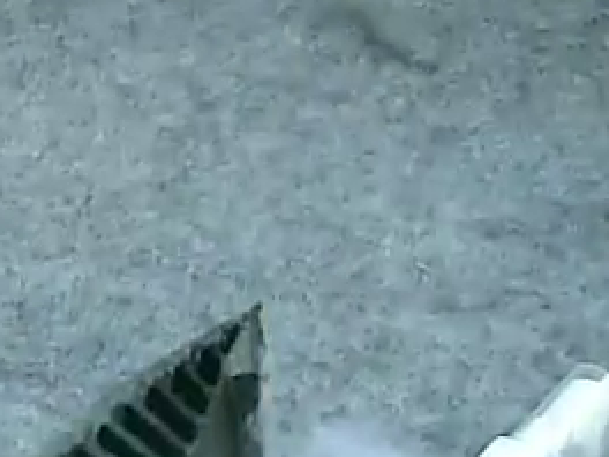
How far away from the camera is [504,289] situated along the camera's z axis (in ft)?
0.799

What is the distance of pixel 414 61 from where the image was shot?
10.84 inches

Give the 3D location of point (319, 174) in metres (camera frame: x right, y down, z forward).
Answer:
(0.004, -0.014, 0.263)

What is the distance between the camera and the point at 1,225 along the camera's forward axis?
0.879ft

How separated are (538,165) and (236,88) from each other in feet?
0.269

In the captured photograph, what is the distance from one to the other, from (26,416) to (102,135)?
0.077m

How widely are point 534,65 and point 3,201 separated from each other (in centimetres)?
14.3

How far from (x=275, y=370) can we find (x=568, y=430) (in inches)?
2.63

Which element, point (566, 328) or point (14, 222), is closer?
point (566, 328)

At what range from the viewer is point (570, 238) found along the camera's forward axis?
0.248 m

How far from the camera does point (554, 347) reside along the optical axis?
0.775 ft

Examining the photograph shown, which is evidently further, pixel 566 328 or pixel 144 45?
pixel 144 45

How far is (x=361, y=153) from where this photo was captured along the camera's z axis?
265 millimetres

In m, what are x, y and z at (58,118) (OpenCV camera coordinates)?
(-0.067, -0.030, 0.281)

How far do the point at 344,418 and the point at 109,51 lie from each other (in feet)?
0.409

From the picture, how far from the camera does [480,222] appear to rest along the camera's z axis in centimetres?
25.2

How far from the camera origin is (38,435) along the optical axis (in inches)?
9.48

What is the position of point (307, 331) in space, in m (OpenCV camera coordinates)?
(0.001, 0.024, 0.245)

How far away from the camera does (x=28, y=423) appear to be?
0.797 ft

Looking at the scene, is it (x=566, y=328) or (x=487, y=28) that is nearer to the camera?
(x=566, y=328)

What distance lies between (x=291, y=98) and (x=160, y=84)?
0.121 ft
